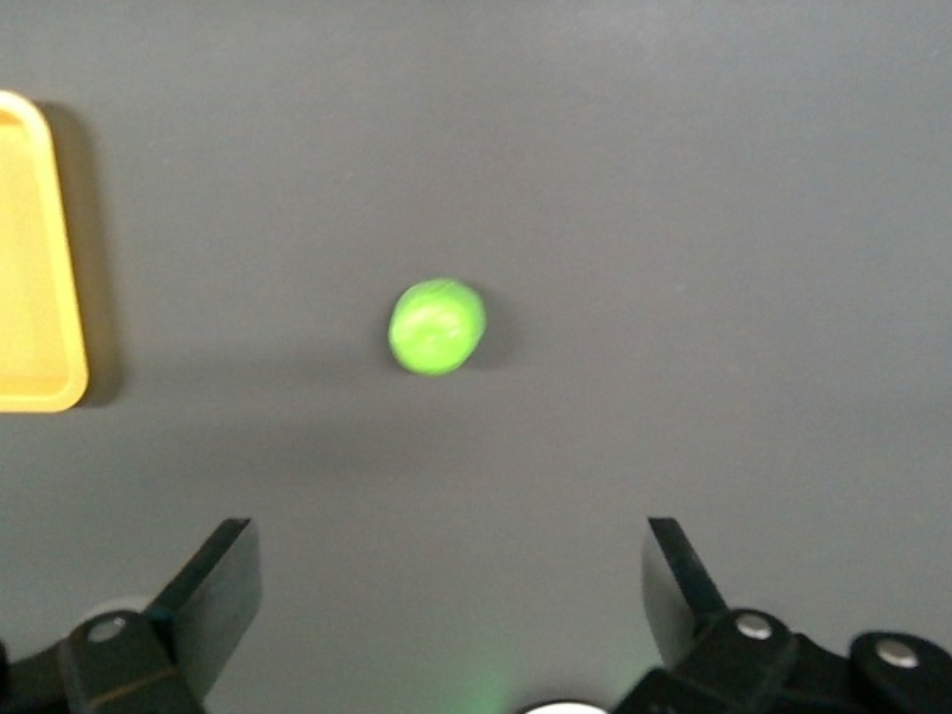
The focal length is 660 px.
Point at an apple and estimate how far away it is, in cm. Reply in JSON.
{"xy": [437, 325], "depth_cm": 50.0}
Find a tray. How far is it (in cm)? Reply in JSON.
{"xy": [4, 249], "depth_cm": 55.8}
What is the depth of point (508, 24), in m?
0.509
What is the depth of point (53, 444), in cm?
60.2
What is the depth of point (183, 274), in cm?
56.2
